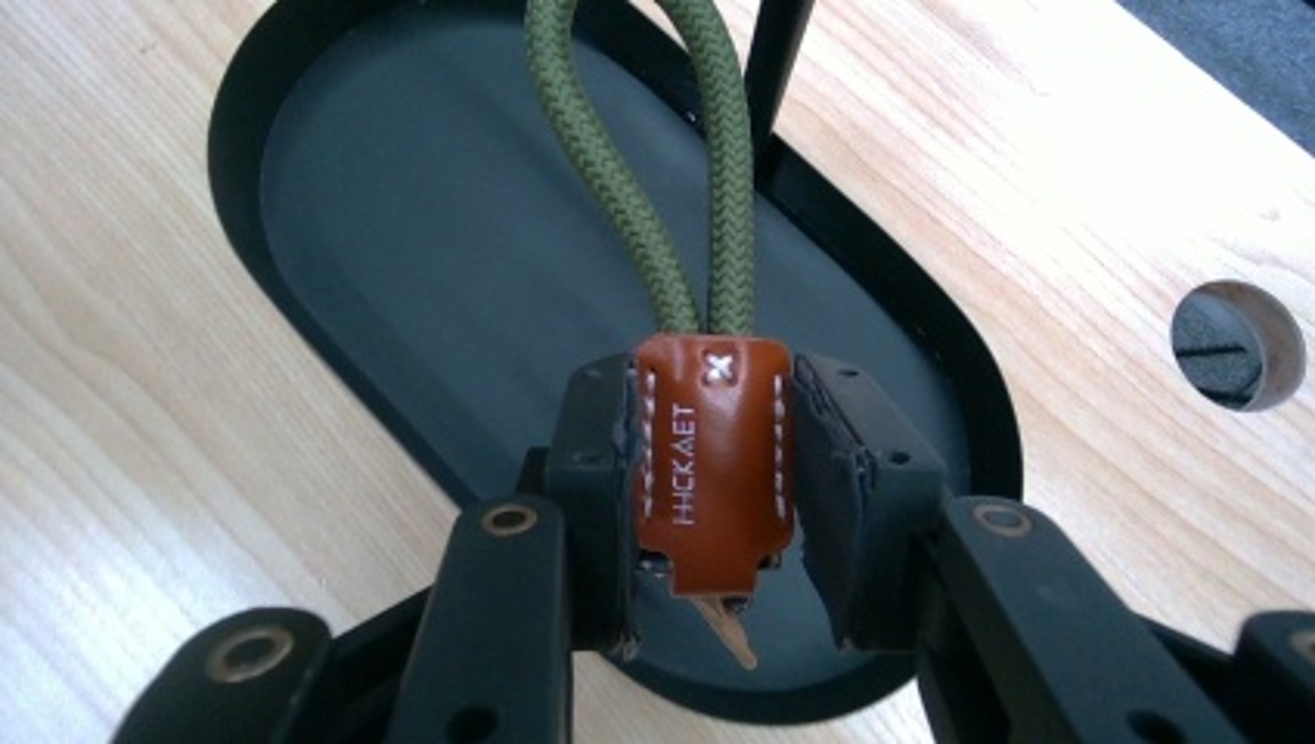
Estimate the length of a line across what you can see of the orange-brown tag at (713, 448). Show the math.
Physical span ≈ 3.7 cm
Edges: (713, 336), (713, 593)
Span in pixels = 593 - 336 = 257 px
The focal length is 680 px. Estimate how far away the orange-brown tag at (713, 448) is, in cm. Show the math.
Depth = focal length * physical span / span in pixels = 680 * 3.7 / 257 = 9.8 cm
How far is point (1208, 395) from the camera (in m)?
0.238
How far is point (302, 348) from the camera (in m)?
0.231
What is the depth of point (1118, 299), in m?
0.243
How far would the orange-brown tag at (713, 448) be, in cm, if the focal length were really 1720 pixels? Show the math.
Depth = focal length * physical span / span in pixels = 1720 * 3.7 / 257 = 24.8 cm
